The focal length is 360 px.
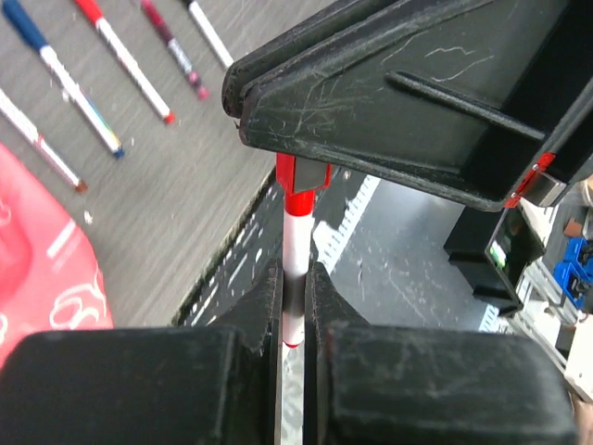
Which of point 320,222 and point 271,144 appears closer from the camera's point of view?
point 271,144

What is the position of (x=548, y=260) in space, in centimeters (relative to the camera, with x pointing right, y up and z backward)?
(171.3, -24.5, -244.5)

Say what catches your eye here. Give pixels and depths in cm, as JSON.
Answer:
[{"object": "white-barrelled pen", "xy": [294, 236], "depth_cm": 12.4}]

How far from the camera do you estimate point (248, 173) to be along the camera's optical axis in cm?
39.9

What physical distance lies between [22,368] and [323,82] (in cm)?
7.4

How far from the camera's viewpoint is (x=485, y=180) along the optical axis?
108 mm

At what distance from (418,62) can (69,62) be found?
0.329 m

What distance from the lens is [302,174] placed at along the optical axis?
0.357 ft

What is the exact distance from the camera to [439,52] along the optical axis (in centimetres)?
8.8

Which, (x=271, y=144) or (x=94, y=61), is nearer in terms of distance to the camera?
(x=271, y=144)

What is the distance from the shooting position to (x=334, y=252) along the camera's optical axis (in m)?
0.460

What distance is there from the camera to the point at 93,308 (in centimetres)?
28.1

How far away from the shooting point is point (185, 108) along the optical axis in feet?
1.184

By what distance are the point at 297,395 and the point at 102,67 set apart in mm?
399

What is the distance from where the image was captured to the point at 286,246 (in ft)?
0.418

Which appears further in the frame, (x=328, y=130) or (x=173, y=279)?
(x=173, y=279)

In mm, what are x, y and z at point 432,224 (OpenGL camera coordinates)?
(209, -1, -561)

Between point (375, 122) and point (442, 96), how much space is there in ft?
0.061
